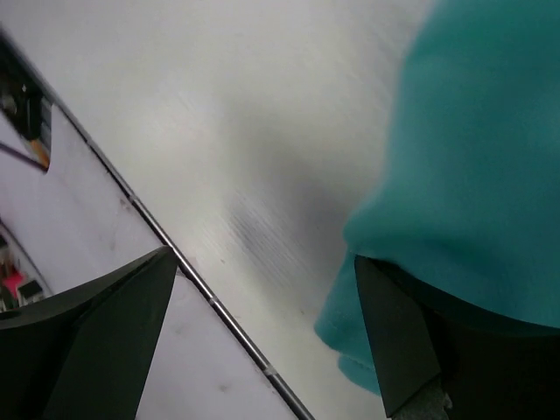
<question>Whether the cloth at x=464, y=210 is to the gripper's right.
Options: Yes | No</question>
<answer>Yes</answer>
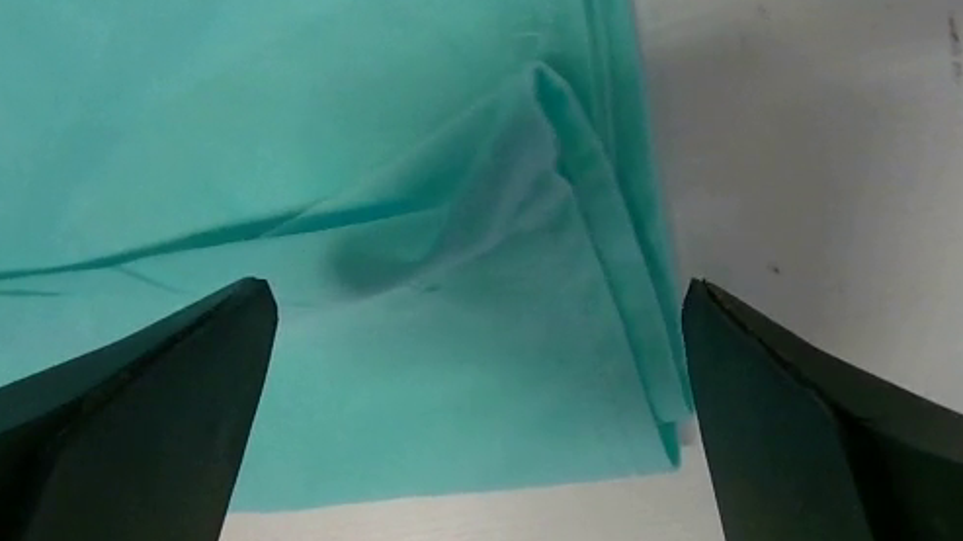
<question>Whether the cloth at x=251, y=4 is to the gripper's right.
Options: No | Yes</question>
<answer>No</answer>
